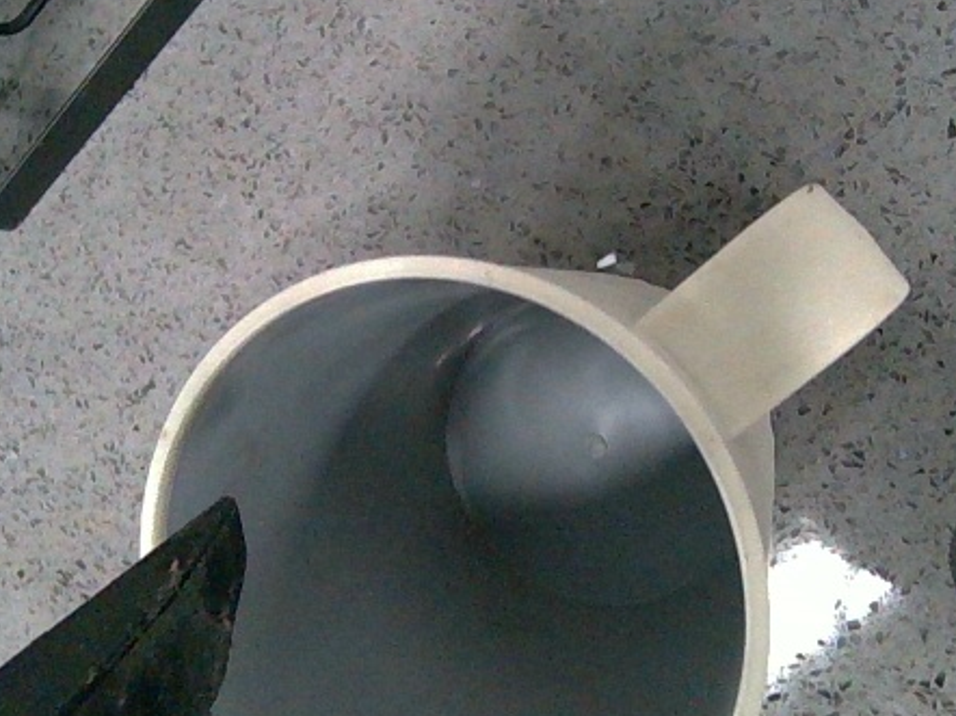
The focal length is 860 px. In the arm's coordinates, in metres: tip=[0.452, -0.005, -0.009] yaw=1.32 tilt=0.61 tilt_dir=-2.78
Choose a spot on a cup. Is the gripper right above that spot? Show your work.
Cup: pixel (463, 509)
Where the gripper would land: (699, 411)
Gap right in the picture ≈ -0.054 m
Gap up in the picture ≈ -0.026 m
Picture right, in the arm's axes = (cos(yaw), sin(yaw)) = (cos(1.32), sin(1.32)) = (0.248, 0.969)
Picture up, in the arm's axes = (-sin(yaw), cos(yaw)) = (-0.969, 0.248)
Move = gap right × picture right + gap up × picture up = -0.054 × (0.248, 0.969) + (-0.026) × (-0.969, 0.248) = (0.012, -0.059) m
New position = tip + move = (0.452, -0.005) + (0.012, -0.059) = (0.464, -0.064) m
Length of the move = √(0.012² + (-0.059)²) = 0.060 m
Lined up (within 0.02 m)? 0.060 ≥ 0.02, so no
